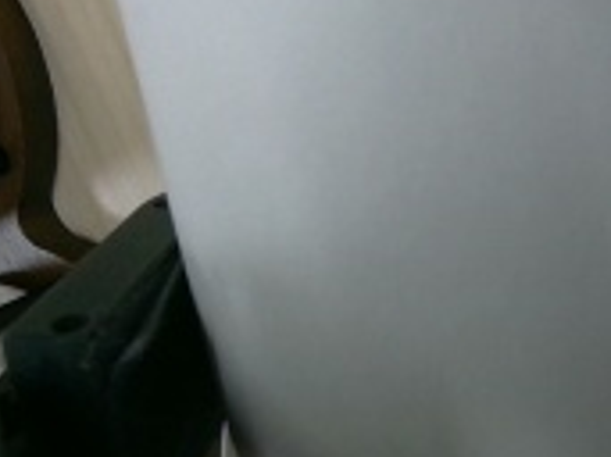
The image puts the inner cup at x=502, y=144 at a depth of 0.05 m.
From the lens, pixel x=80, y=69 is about 0.20 m away.
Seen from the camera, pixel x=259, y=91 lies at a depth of 0.05 m.
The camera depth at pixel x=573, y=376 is 0.05 m.
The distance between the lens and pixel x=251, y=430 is 0.07 m.
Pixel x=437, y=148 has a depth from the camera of 0.05 m.
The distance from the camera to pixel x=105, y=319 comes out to 0.06 m.
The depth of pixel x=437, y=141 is 0.05 m.
